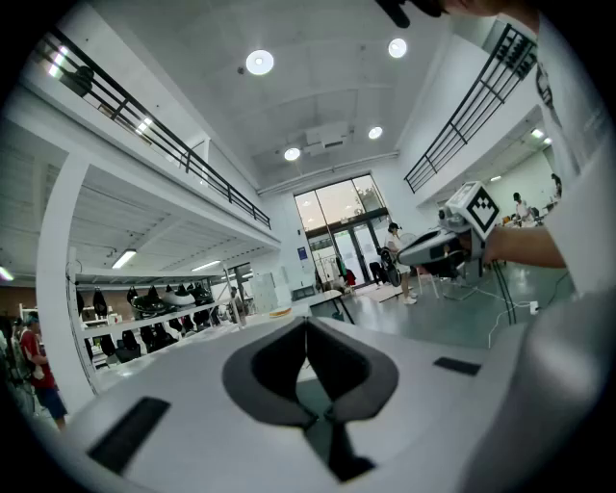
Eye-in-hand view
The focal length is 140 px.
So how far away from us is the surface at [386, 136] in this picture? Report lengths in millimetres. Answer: About 4787 mm.
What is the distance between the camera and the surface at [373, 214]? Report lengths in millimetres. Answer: About 5597 mm.
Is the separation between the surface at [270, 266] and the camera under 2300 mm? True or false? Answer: False.
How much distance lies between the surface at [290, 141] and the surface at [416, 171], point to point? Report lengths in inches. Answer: About 194.0 in.
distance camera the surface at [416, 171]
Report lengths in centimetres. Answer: About 450.8 cm.
